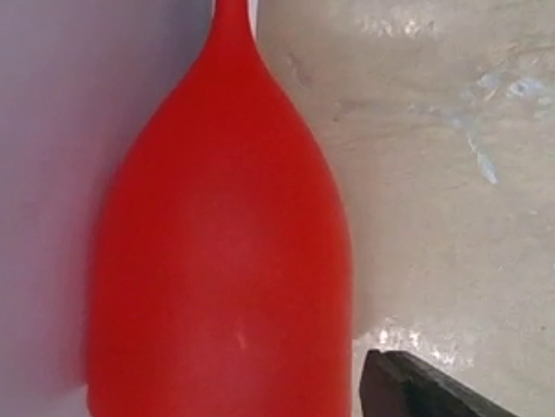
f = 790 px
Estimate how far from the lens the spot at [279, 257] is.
22.1 cm
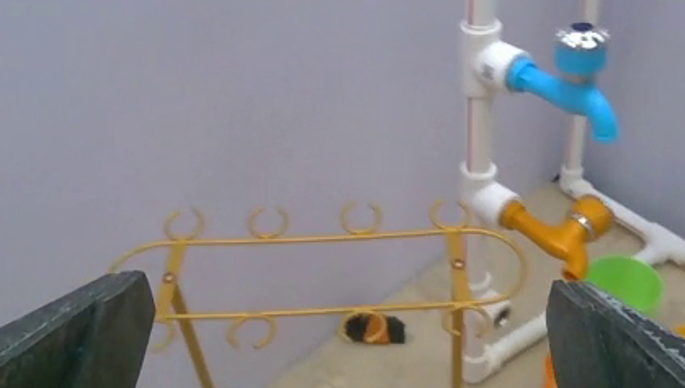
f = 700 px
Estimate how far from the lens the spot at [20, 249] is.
59.3 cm
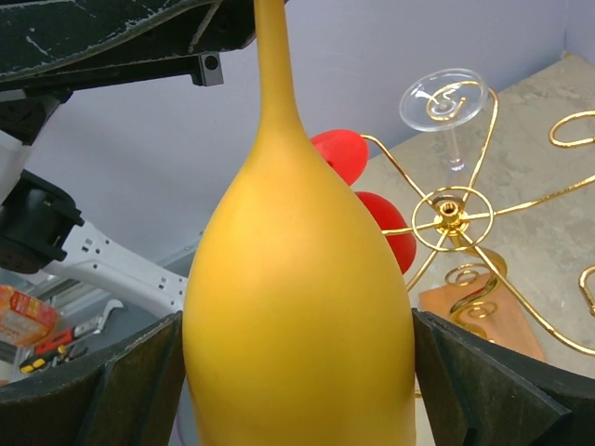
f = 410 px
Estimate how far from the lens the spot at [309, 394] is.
10.5 cm
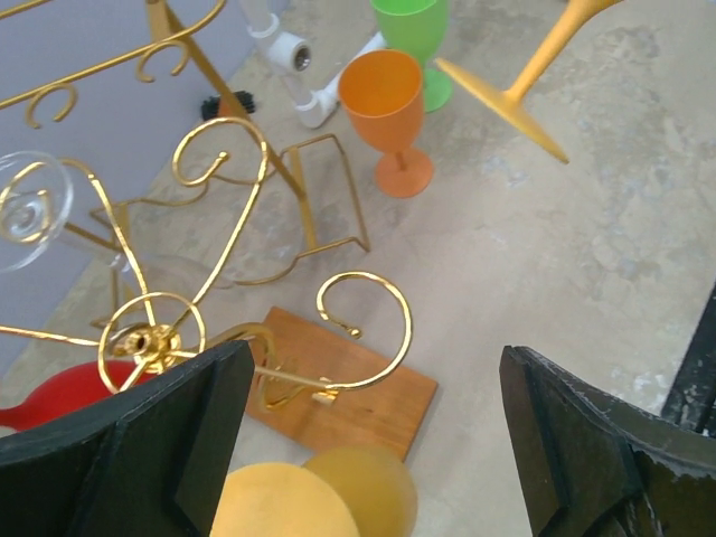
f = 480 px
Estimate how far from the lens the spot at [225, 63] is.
72.5 cm
